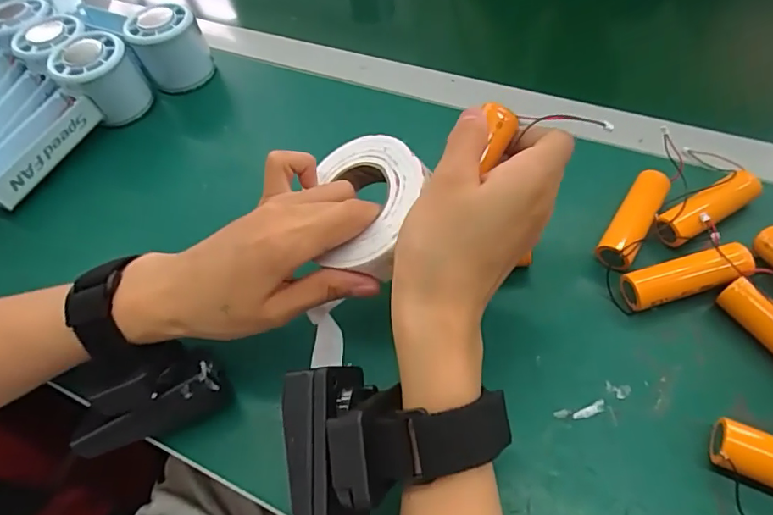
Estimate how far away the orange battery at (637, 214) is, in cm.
32.5
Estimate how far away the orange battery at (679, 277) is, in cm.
29.7
